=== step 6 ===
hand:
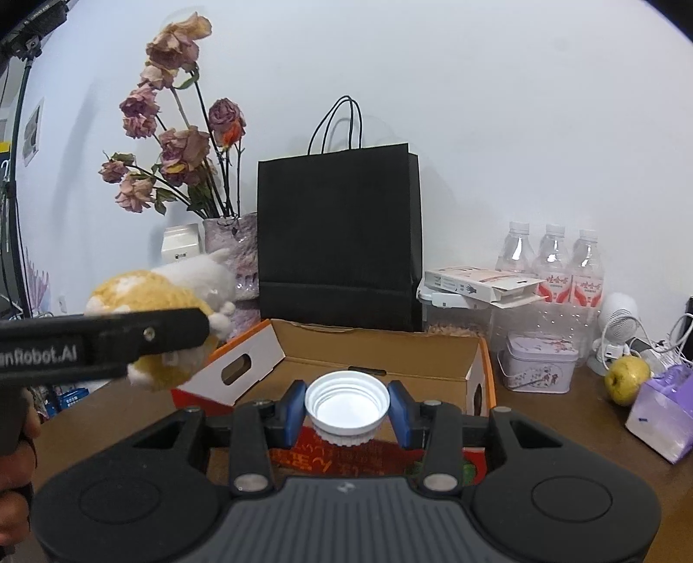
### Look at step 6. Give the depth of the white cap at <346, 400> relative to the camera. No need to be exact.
13 cm

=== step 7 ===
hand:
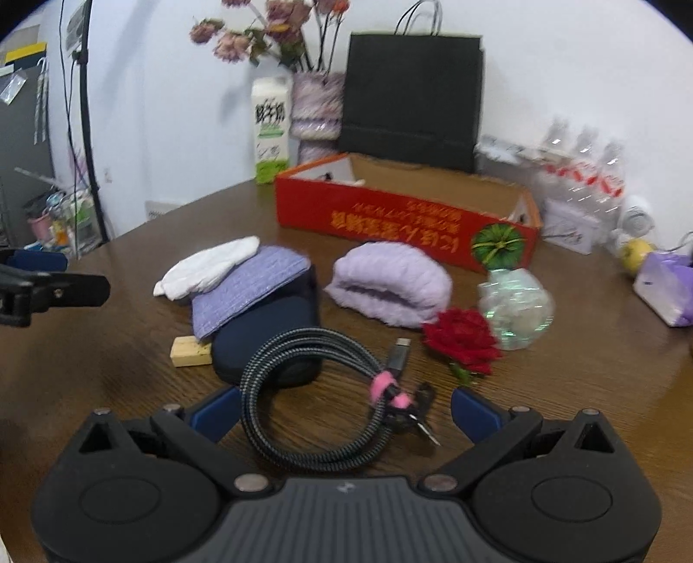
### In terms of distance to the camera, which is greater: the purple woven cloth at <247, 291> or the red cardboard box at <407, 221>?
The red cardboard box

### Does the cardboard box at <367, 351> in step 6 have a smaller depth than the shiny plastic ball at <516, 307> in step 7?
No

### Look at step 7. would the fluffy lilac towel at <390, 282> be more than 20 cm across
No

